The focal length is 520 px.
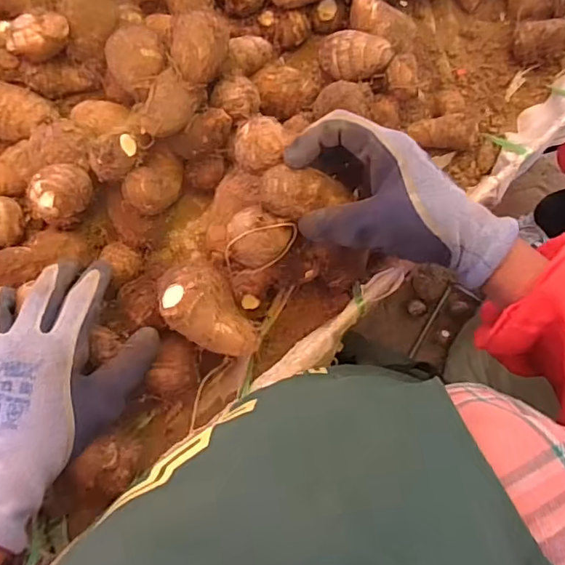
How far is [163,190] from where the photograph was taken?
1.342 ft

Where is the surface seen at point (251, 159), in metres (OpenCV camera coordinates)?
(-0.022, -0.088, 0.350)

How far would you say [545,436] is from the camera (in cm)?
22.4

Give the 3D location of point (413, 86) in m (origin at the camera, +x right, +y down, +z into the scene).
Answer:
(0.115, -0.175, 0.432)

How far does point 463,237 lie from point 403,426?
13.8 cm

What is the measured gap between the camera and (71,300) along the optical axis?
353mm

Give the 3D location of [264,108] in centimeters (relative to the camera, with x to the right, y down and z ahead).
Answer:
(-1.6, -16.0, 44.9)

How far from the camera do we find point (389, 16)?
442 mm

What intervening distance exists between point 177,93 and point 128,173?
0.074m

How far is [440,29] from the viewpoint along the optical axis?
1.669 feet

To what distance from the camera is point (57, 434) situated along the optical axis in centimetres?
33.2

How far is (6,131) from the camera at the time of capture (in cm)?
43.0

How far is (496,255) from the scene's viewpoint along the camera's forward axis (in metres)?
0.328

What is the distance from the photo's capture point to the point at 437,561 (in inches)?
7.40

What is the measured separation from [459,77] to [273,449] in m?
0.416

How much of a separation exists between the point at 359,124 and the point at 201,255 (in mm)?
201
